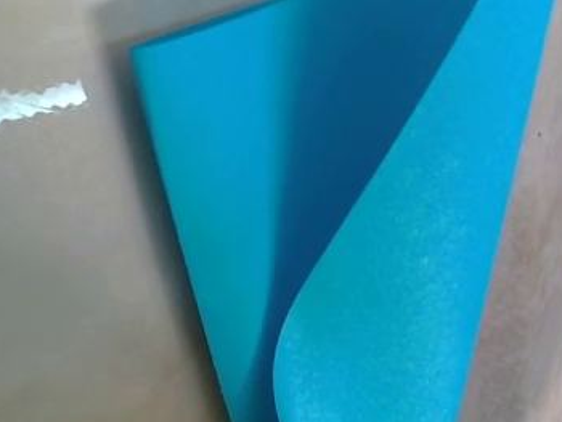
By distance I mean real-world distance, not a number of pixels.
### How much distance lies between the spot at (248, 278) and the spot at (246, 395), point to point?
1.7 cm

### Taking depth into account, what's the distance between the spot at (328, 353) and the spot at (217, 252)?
2.6 cm

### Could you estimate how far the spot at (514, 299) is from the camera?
18.7 cm

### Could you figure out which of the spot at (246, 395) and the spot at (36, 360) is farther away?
the spot at (246, 395)

